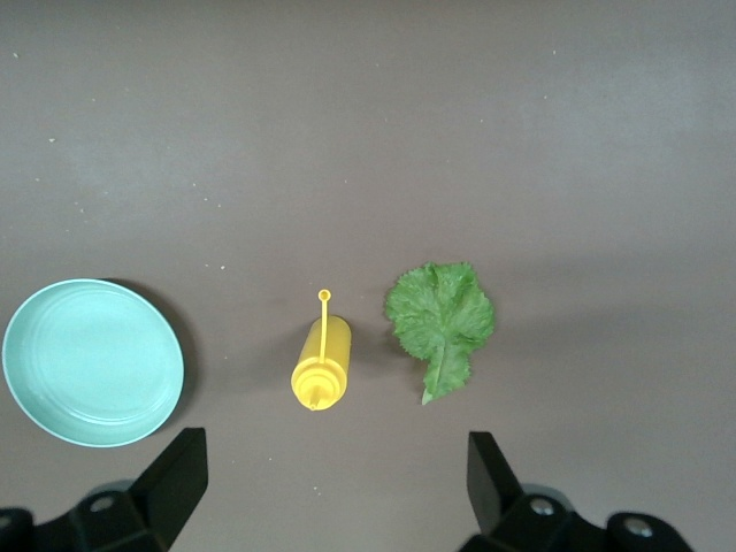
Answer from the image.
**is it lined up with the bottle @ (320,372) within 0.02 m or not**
No

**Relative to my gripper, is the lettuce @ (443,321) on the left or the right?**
Right

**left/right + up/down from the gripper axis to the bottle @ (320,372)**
Left 2.9 cm, down 4.2 cm

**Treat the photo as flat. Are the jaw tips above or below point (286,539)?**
Above

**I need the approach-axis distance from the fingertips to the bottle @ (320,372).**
20.4 cm

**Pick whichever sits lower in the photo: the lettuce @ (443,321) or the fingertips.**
The fingertips

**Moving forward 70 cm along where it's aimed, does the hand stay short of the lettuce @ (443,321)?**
No

